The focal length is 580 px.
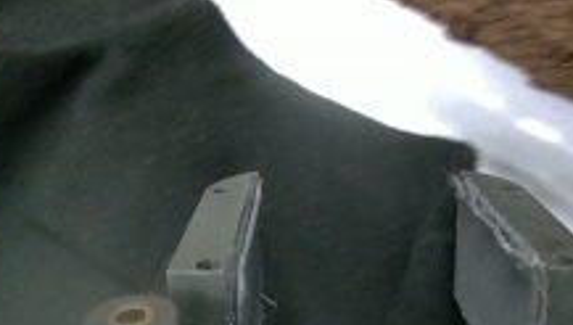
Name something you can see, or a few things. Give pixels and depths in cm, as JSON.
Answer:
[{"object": "sock", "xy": [14, 67], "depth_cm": 15.2}]

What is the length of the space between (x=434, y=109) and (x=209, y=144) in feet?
0.20

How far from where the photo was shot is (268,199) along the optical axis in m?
0.13

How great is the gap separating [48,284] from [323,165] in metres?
0.07

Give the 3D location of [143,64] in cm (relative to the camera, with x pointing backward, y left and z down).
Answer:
(-15.7, 3.8, -2.6)

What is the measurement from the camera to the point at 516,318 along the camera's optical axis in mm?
75

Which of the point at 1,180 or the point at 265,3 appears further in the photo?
the point at 265,3

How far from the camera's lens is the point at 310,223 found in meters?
0.12

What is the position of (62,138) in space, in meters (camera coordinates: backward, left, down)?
(-0.151, 0.058, -0.006)

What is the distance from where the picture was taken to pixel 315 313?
106mm

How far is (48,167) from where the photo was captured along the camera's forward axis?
0.15 m

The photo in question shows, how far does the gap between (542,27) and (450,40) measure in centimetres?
3.1

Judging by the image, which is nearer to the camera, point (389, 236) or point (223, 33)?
point (389, 236)

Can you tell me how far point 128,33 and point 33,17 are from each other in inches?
1.22

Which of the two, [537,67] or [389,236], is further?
[537,67]

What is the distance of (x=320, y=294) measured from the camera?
10.9 centimetres

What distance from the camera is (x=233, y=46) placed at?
0.547 ft

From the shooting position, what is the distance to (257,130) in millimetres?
142
